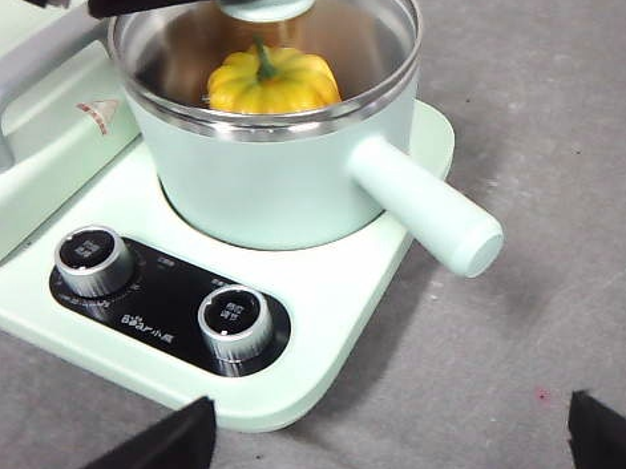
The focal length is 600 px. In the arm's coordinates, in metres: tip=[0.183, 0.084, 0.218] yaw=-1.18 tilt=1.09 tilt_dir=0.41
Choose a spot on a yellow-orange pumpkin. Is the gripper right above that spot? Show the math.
Yellow-orange pumpkin: pixel (273, 79)
Going straight down, the gripper lands: below the image
Gap right in the image: about -0.071 m
Gap up in the image: about 0.251 m
Image right, in the arm's axes = (cos(yaw), sin(yaw)) = (cos(-1.18), sin(-1.18)) = (0.381, -0.925)
Image up, in the arm's axes = (-sin(yaw), cos(yaw)) = (0.925, 0.381)
Move = gap right * image right + gap up * image up = -0.071 * (0.381, -0.925) + 0.251 * (0.925, 0.381) = (0.205, 0.161) m
Goal = tip + move = (0.183, 0.084) + (0.205, 0.161) = (0.388, 0.245) m
Distance to move = sqrt(0.205^2 + 0.161^2) = 0.261 m
Lined up (within 0.02 m)? 0.261 >= 0.02, so no
